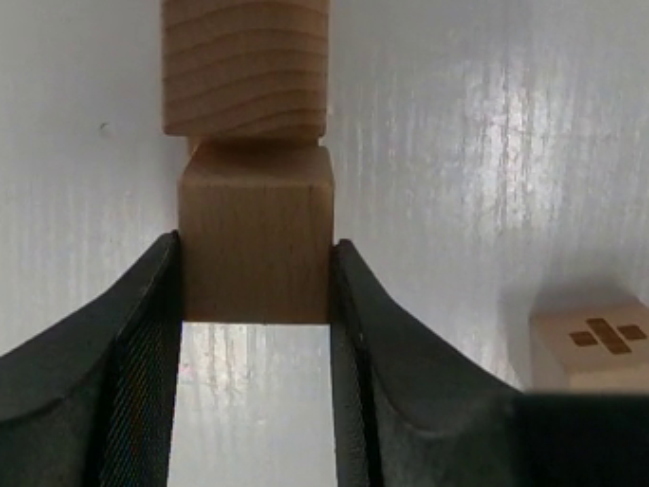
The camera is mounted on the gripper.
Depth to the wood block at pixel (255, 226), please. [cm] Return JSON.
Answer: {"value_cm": 13.8}
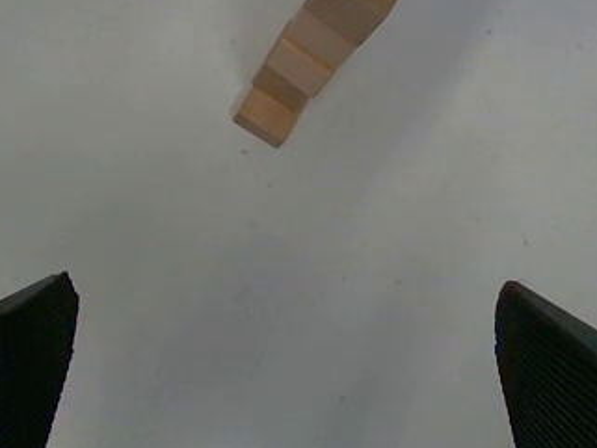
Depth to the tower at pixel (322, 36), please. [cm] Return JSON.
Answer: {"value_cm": 32.0}
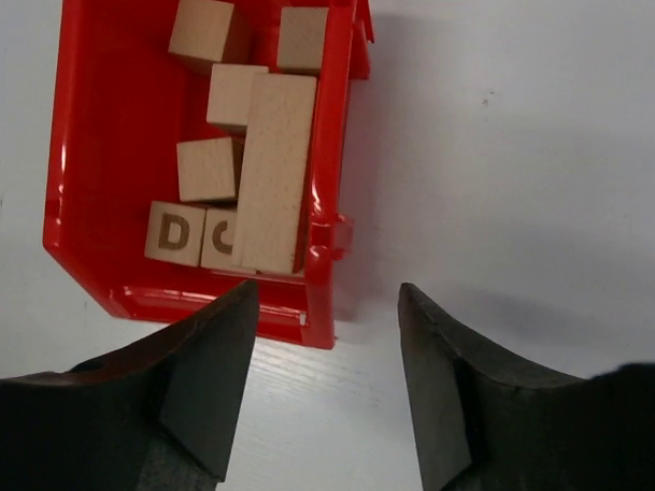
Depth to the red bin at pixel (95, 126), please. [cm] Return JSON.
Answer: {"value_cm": 19.1}
